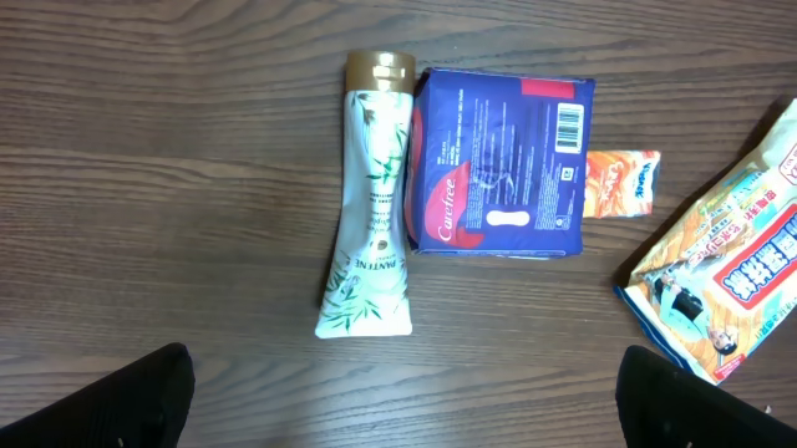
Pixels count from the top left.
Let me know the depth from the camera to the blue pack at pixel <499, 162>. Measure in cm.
26.7 cm, roughly.

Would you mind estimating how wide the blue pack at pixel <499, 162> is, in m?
About 0.120 m, judging by the image.

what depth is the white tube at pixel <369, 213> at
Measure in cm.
28.0 cm.

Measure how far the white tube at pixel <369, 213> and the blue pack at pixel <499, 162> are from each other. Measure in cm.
About 9.4 cm apart.

